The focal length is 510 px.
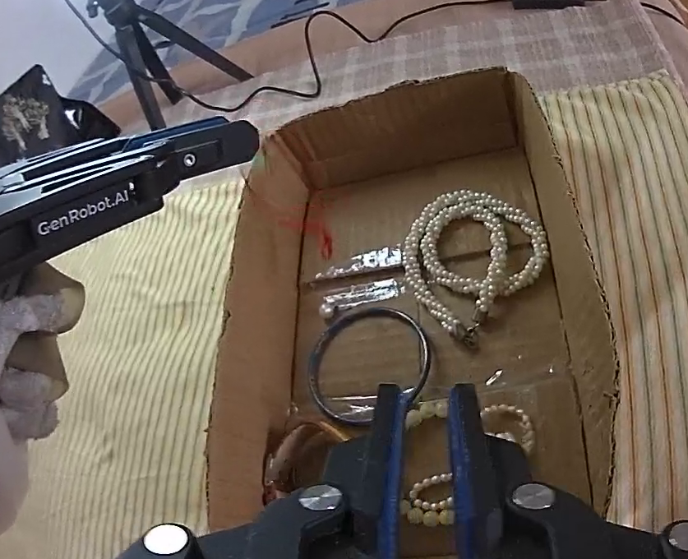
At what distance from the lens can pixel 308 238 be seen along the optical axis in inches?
13.21

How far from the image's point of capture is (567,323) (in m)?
0.230

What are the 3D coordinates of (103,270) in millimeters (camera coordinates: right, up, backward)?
(-225, 8, -433)

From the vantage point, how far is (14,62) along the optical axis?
744 millimetres

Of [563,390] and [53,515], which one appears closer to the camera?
[563,390]

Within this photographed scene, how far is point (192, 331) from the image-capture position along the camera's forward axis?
348mm

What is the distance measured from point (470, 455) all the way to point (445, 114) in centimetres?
25.4

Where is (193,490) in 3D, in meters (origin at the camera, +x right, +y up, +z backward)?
(-0.095, -0.127, -0.282)

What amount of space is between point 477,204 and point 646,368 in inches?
5.26

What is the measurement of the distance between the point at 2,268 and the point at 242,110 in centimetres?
38.3

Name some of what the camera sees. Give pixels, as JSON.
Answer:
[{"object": "cardboard box", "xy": [567, 182]}]

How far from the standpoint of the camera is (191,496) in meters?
0.281

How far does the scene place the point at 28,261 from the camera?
0.130 metres

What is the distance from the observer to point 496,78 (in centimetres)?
27.2

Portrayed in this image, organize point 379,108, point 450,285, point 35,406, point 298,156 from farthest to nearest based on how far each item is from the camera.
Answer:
1. point 298,156
2. point 379,108
3. point 450,285
4. point 35,406

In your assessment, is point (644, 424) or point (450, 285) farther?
point (450, 285)

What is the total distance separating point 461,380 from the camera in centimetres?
24.6

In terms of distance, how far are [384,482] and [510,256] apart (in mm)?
209
